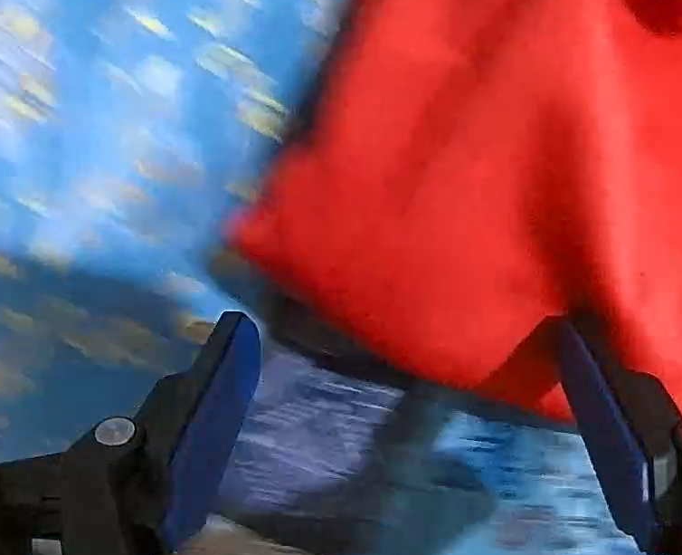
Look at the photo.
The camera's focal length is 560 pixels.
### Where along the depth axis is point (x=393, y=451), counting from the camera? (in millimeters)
It's 134 mm away.

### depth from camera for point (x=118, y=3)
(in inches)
The depth is 4.1 in.

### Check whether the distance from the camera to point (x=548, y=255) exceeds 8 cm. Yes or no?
Yes

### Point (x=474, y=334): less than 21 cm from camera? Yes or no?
Yes

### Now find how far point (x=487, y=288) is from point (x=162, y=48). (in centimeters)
Around 8.7 cm.

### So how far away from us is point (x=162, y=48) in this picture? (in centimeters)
About 11.1 cm from the camera.

